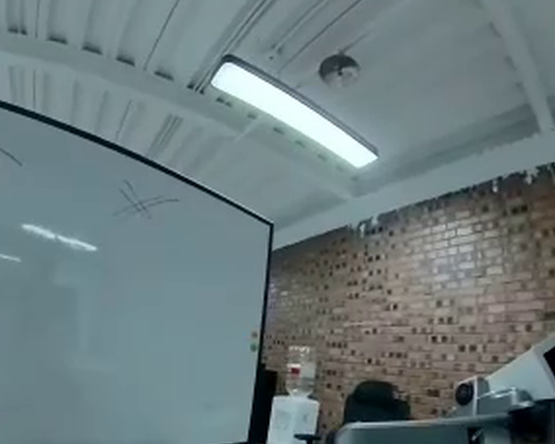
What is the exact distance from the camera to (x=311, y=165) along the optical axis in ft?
9.026

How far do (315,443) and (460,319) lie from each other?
1462mm

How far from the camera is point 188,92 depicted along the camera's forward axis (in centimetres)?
207.6

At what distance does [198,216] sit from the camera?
3.215 ft

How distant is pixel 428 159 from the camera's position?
8.436ft

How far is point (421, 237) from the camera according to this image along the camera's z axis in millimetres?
2386

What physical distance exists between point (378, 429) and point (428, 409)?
223.7 centimetres

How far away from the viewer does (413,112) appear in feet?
7.415

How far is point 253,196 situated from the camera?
11.457ft

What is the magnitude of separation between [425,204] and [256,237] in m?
1.814

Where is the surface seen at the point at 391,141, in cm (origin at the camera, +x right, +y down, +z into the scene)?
(94.4, -67.9, 258.0)

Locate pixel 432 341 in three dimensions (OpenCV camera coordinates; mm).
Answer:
(1149, 771, 1986)

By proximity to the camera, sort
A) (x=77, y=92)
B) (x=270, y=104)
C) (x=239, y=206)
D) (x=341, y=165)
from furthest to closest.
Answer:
(x=341, y=165), (x=77, y=92), (x=270, y=104), (x=239, y=206)

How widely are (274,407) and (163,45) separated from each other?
2808mm

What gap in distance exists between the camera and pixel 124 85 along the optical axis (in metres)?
1.778

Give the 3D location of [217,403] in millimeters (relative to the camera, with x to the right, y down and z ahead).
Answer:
(-177, 597, 840)

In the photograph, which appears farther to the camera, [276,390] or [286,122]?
[276,390]

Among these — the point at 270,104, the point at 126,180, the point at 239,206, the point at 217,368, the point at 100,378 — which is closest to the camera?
the point at 100,378

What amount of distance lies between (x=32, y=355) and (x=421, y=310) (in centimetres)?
237.4

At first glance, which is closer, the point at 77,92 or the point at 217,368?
the point at 217,368

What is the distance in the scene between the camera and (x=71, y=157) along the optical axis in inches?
27.13

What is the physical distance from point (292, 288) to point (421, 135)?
6.301 ft
